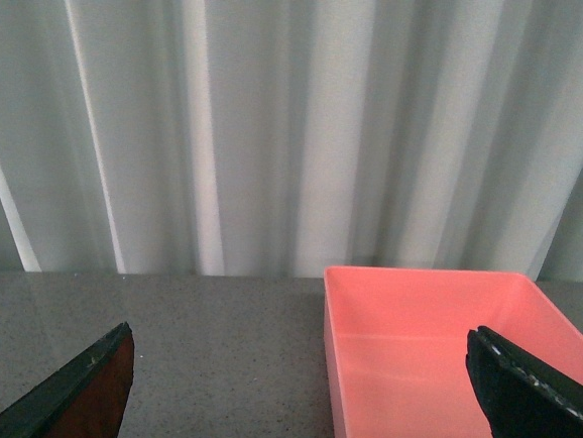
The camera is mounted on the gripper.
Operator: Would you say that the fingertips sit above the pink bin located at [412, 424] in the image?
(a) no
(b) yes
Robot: b
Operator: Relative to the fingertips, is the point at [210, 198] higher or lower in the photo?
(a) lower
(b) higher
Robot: b
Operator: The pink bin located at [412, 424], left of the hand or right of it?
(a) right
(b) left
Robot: a
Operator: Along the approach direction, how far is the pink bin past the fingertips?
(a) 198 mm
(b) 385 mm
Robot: a
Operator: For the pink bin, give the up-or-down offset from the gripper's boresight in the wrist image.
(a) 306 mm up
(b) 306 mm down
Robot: b
